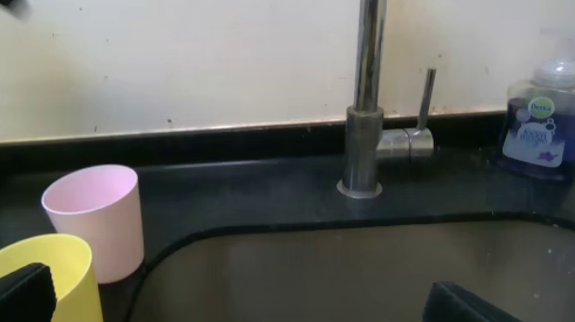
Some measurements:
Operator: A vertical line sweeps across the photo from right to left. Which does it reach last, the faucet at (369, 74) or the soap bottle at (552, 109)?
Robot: the faucet
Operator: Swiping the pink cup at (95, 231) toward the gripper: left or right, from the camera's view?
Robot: right
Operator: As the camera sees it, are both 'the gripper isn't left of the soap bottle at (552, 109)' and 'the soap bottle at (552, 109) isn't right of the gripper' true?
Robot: no
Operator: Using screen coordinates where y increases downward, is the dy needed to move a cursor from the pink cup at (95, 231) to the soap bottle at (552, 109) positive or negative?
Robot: negative
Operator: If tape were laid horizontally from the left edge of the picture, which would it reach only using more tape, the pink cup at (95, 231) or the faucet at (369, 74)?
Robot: the faucet
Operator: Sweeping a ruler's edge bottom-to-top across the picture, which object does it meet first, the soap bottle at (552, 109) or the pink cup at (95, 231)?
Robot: the pink cup
